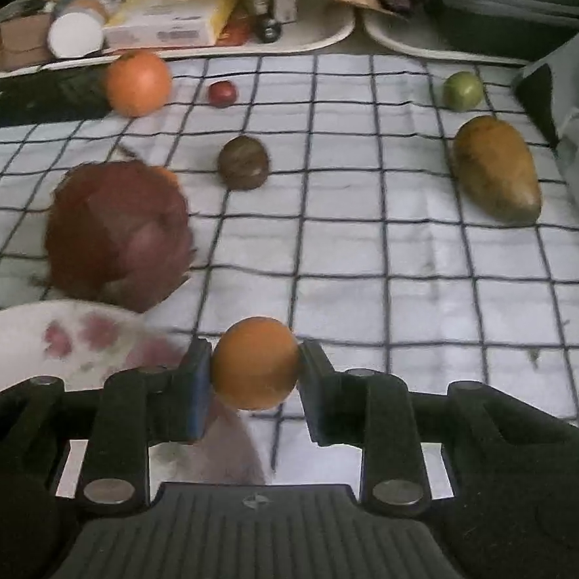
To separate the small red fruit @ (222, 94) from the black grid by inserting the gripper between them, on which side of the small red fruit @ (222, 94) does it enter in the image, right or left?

right

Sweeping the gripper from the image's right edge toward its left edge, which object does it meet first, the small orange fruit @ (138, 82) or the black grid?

the black grid

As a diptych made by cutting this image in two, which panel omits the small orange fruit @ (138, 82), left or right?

right

